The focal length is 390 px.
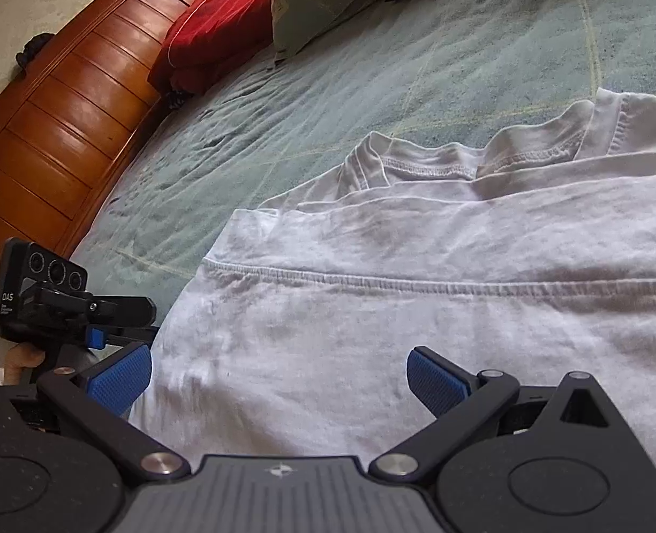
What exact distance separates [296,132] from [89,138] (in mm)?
1052

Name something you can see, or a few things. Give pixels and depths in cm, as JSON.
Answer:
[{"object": "ribbed collar", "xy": [428, 161], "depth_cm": 24.8}, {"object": "red cushion", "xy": [219, 27], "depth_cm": 84.4}, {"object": "wooden headboard", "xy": [48, 140], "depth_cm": 101.3}, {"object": "stitched hem", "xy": [455, 284], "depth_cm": 17.9}]

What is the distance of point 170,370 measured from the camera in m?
0.290

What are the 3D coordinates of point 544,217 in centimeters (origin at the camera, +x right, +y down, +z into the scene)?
(9.9, -2.1, 16.2)

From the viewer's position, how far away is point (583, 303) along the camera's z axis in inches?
5.22

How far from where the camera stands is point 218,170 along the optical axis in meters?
0.519

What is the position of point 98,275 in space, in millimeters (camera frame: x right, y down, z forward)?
(-423, 18, 654)

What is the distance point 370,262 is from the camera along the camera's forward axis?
223 millimetres

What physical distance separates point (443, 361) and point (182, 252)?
383 millimetres

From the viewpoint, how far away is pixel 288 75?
0.581 m

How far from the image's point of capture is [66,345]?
9.77 inches

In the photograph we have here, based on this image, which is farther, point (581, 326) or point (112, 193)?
point (112, 193)

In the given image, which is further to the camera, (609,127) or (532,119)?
(532,119)

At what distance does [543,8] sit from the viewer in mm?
252

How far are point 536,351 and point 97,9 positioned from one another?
169.1 centimetres

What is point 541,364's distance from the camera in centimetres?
13.2

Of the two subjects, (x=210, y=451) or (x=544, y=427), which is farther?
(x=210, y=451)

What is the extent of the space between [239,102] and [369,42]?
31.4 cm
